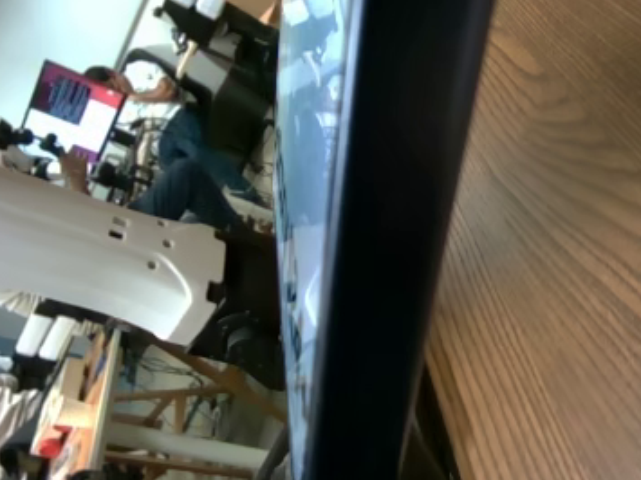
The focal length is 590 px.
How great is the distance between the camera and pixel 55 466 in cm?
164.6

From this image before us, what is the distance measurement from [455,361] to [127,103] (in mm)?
3863

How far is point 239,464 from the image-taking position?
2.165 metres

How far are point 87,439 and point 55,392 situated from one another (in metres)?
0.370

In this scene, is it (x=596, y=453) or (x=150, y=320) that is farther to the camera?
(x=150, y=320)

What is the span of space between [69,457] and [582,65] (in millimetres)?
1596

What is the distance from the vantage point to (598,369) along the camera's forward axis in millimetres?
304

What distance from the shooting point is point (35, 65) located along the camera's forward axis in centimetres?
370.1

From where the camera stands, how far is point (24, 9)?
11.825 ft

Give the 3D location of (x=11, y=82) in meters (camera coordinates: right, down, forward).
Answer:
(-1.887, -0.976, 3.699)

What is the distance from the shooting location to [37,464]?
1.644 meters

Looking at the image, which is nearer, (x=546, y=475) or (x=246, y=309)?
(x=546, y=475)

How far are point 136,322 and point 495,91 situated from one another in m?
0.323

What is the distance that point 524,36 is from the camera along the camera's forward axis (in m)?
0.455

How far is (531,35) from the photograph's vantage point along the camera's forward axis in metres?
0.448

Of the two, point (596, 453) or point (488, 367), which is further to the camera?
point (488, 367)

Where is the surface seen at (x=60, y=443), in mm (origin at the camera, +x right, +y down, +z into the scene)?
(-706, 554, 1693)

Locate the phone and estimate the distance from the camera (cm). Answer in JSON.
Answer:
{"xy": [401, 156], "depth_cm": 4.6}
